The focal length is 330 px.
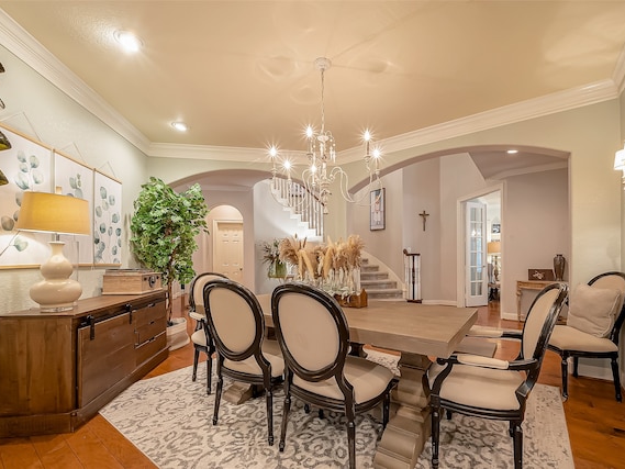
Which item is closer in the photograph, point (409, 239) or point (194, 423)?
point (194, 423)

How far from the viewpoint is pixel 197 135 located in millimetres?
4139

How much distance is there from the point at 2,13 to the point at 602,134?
15.4ft

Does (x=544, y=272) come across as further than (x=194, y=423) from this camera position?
Yes

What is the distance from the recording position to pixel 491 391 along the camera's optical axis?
65.2 inches

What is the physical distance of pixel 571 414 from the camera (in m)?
2.32

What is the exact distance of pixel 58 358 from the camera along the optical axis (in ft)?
7.04

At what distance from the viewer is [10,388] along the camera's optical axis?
2.10m

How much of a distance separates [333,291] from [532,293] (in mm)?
4614

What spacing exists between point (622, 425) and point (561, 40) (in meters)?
2.66

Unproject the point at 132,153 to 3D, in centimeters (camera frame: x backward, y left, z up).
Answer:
(-403, 221, 100)

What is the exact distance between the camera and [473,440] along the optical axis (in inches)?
78.9

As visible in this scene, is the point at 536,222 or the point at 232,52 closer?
the point at 232,52

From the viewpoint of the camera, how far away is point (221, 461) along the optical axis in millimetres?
1832

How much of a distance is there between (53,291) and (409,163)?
12.9 ft

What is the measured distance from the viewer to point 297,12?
1.99 meters

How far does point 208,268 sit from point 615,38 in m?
8.28

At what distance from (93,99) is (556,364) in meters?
5.30

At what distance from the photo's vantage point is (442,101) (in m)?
3.21

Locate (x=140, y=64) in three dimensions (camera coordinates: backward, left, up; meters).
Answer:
(-2.56, 1.35, 1.33)

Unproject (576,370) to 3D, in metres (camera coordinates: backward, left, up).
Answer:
(-2.99, -2.45, -1.26)

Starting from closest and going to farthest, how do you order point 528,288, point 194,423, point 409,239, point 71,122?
point 194,423
point 71,122
point 528,288
point 409,239

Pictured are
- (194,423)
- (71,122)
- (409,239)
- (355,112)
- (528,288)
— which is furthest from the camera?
(409,239)
